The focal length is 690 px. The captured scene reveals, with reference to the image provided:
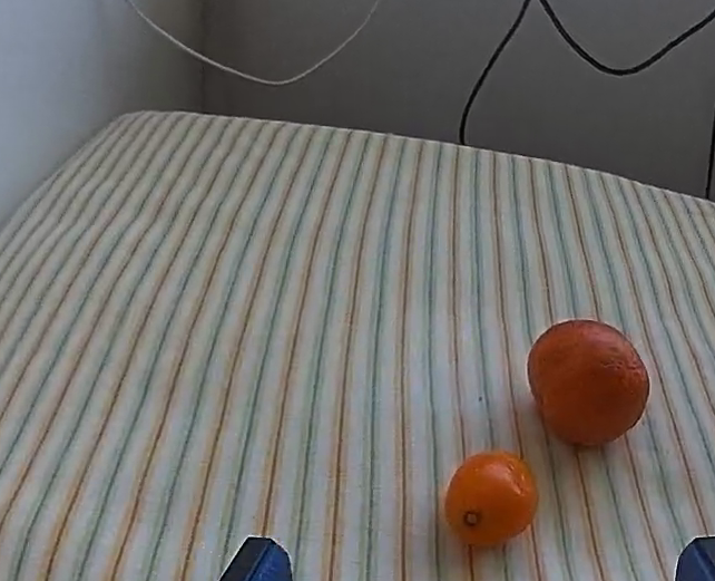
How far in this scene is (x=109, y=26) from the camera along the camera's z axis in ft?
1.116

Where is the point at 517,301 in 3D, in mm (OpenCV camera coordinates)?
(59, 4, 250)

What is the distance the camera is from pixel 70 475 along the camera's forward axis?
17.5 centimetres

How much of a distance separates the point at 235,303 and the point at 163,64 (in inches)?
10.18

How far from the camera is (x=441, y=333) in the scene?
231 mm

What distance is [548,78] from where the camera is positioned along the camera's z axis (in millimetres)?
484

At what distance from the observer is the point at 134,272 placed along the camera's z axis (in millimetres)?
246

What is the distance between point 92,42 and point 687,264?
314 mm

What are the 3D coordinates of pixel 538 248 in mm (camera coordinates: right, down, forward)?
(74, -18, 275)

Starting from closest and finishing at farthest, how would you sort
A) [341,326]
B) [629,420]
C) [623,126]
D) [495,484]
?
1. [495,484]
2. [629,420]
3. [341,326]
4. [623,126]

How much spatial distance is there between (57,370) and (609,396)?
6.72 inches

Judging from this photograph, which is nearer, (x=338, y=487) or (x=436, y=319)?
(x=338, y=487)

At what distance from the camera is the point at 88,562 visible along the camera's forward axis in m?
0.154

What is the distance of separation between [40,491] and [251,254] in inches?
4.75

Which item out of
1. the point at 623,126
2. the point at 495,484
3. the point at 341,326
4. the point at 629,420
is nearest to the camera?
the point at 495,484

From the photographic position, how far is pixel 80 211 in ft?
0.906

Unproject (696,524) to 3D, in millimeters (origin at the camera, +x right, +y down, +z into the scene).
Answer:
(98, 68, 173)

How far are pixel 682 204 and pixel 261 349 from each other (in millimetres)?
232

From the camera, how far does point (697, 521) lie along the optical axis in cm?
17.4

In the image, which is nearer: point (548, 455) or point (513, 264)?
point (548, 455)

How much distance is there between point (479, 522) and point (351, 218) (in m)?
0.155

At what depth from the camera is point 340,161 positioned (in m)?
0.321
